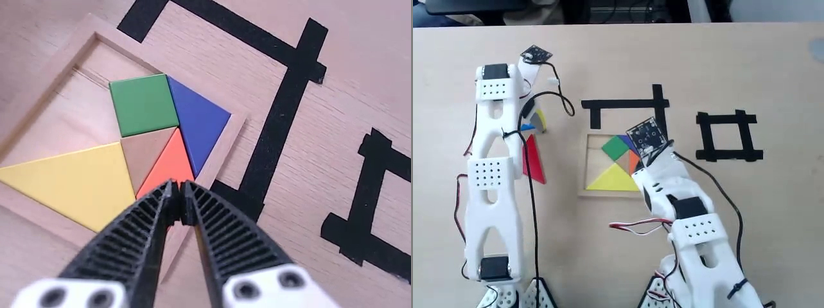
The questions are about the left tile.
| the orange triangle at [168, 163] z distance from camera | 0.173 metres |
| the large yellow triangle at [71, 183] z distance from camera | 0.159 metres |
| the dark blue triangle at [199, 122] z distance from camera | 0.185 metres |
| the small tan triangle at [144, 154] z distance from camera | 0.171 metres |
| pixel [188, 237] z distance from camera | 0.174 metres |
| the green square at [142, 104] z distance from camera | 0.179 metres |
